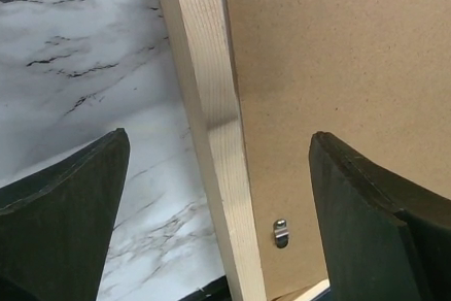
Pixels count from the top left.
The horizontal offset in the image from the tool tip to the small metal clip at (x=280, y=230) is 30 mm to the right.
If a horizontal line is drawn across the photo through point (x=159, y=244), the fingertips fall above it.
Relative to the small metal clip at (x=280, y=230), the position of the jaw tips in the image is higher.
